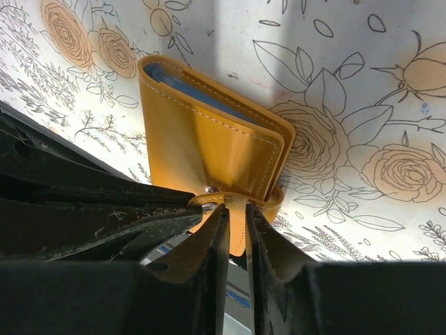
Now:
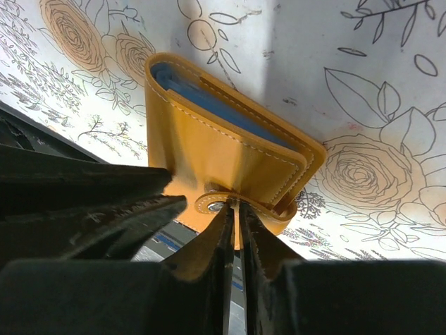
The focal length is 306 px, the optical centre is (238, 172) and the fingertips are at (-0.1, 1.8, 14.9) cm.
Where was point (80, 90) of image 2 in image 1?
[74, 87]
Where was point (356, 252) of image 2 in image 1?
[312, 229]
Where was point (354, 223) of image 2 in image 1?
[303, 197]
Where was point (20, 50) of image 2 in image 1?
[26, 54]
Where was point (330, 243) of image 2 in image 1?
[289, 223]
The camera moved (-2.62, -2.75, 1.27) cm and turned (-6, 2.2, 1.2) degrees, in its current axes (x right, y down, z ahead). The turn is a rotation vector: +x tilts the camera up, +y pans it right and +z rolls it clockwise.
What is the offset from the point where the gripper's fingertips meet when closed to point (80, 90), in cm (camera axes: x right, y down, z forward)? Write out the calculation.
Match in image 1: (74, 87)
Lens distortion: small
Without the rotation = (74, 87) rotated by (6, -2.2, -1.2) degrees = (50, 53)
Parallax in y = 53 − 90 = -37 px
Pixels from centre = 53 − 172 = -119 px
Depth = (focal length × move down − pixels from centre × move ahead) ÷ parallax = (306 × (-2.75) − (-119) × 1.27) ÷ (-37) = (-841.5 − (-151.13)) ÷ (-37) = -690.37 ÷ (-37) = 18.7 cm
Right of the camera = (x − centre x) × depth ÷ focal length = (80 − 238) × 18.7 ÷ 306 = -9.7 cm
Down from the camera = (y − centre y) × depth ÷ focal length = (90 − 172) × 18.7 ÷ 306 = -5.0 cm
Offset = (right, down, depth) − fingertips = (-9.7, -5.0, 18.7) − (-0.1, 1.8, 14.9) = (-9.6, -6.8, 3.8) cm
Between the fingers? no
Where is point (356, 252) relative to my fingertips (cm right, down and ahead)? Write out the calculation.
Match in image 1: (312, 229)
Lens distortion: small
Without the rotation = (312, 229) rotated by (6, -2.2, -1.2) degrees = (300, 195)
Parallax in y = 195 − 252 = -57 px
Pixels from centre = 195 − 172 = 23 px
Depth = (focal length × move down − pixels from centre × move ahead) ÷ parallax = (306 × (-2.75) − 23 × 1.27) ÷ (-57) = (-841.5 − 29.21) ÷ (-57) = -870.71 ÷ (-57) = 15.3 cm
Right of the camera = (x − centre x) × depth ÷ focal length = (356 − 238) × 15.3 ÷ 306 = 5.9 cm
Down from the camera = (y − centre y) × depth ÷ focal length = (252 − 172) × 15.3 ÷ 306 = 4.0 cm
Offset = (right, down, depth) − fingertips = (5.9, 4.0, 15.3) − (-0.1, 1.8, 14.9) = (6.0, 2.2, 0.4) cm
Between the fingers? no
